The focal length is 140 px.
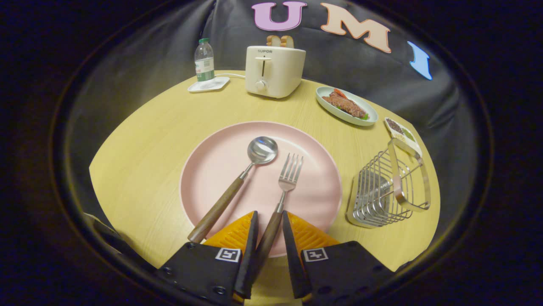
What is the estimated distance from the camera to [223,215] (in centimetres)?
15.2

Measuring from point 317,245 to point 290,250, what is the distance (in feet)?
0.063

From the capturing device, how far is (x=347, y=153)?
24.3 centimetres

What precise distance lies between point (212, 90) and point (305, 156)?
39.0 centimetres

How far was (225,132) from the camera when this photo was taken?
210mm

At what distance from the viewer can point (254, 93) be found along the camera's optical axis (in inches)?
14.17

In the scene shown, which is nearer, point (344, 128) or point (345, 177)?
point (345, 177)

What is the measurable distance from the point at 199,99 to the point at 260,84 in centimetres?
19.3

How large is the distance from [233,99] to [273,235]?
0.361 meters

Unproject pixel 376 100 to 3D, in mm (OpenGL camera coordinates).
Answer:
(506, 325, -486)

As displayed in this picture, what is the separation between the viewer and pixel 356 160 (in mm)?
234

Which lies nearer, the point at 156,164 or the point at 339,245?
the point at 339,245

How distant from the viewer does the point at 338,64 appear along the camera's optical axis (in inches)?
17.27

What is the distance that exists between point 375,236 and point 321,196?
0.130m

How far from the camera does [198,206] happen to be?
0.146 meters

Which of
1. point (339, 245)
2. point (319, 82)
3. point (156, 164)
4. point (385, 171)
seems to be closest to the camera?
point (339, 245)

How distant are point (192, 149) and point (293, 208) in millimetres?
201

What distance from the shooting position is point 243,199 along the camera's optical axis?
169mm

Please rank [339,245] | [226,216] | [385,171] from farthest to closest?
[385,171], [226,216], [339,245]

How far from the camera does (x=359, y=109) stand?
0.269 m

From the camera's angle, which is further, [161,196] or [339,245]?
[161,196]

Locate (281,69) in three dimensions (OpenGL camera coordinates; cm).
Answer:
(1.6, 23.5, -25.8)

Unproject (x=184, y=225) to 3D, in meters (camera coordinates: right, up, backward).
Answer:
(-0.123, -0.105, -0.139)
